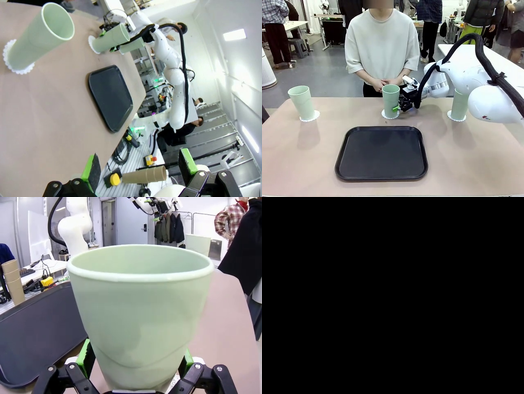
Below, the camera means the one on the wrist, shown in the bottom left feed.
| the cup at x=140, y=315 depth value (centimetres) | 5.8 |
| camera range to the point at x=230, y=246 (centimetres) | 103.9 |
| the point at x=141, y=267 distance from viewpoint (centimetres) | 12.1 |
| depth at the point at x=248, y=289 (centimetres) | 105.1 |
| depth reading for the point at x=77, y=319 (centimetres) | 29.5 |
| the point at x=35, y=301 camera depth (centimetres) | 36.7 |
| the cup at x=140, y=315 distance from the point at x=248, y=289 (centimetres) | 145.1 |
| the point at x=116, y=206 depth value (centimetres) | 364.1 |
